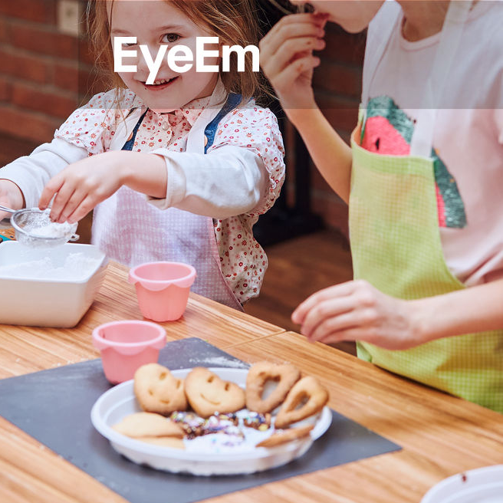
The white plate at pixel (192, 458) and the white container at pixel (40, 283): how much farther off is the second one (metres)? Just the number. 0.32
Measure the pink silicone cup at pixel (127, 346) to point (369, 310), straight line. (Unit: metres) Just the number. 0.26
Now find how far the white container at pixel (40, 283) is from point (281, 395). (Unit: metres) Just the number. 0.36
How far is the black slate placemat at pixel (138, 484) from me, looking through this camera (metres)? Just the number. 1.88
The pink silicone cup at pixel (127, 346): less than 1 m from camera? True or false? false
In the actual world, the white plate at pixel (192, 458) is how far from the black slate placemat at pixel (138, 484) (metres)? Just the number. 0.06
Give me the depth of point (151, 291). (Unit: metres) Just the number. 2.24
